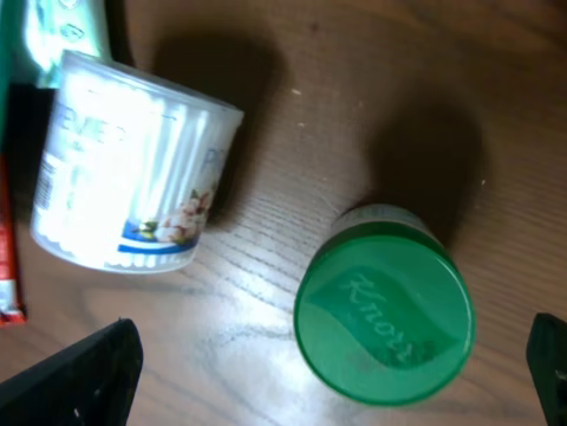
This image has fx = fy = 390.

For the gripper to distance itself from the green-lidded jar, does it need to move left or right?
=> Left
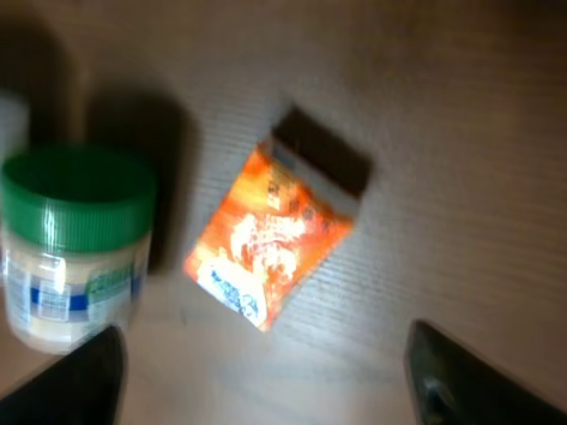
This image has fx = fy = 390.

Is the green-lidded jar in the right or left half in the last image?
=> Left
